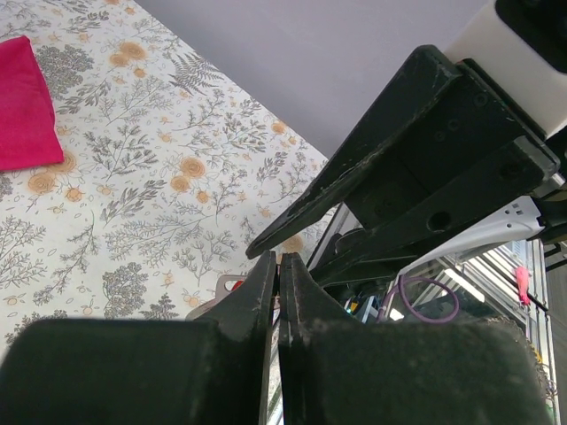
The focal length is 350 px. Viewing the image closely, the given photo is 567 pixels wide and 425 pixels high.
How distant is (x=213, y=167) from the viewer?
22.66 inches

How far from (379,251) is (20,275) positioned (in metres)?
0.40

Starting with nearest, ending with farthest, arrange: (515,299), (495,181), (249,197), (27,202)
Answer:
(495,181), (27,202), (249,197), (515,299)

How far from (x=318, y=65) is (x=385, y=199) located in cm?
56.5

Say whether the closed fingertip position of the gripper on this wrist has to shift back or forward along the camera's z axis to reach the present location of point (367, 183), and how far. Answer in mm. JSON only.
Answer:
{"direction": "forward", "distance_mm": 39}

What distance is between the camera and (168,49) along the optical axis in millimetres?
669

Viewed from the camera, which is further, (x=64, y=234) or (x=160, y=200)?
(x=160, y=200)

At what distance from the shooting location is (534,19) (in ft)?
0.39

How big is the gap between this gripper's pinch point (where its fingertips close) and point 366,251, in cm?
4.1

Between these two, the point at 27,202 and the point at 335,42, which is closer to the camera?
the point at 27,202

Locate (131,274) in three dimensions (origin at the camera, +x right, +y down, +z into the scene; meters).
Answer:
(-0.194, 0.071, 0.431)

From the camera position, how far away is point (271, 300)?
96 mm

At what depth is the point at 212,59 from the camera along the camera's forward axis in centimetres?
75.3

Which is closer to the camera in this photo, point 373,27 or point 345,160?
point 345,160

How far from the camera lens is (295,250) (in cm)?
57.1

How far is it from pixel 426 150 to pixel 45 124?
1.630ft

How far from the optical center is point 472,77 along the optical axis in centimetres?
13.6

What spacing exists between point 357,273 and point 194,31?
725mm

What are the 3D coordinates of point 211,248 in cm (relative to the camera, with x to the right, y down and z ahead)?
(-10.8, 4.5, 50.1)

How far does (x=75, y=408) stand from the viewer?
0.03 metres

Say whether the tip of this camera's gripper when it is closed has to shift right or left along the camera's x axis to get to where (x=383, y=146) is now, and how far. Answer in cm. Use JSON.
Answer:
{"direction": "right", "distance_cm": 4.7}

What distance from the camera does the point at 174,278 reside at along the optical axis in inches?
17.87

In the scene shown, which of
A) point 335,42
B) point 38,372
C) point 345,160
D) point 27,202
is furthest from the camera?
point 335,42

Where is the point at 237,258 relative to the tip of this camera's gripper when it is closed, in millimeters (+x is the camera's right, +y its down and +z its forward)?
(-67, 43, 364)

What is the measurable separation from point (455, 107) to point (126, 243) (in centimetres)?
42.0

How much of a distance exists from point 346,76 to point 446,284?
1.522ft

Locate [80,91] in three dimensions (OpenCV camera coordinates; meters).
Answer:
(-0.318, -0.194, 0.527)
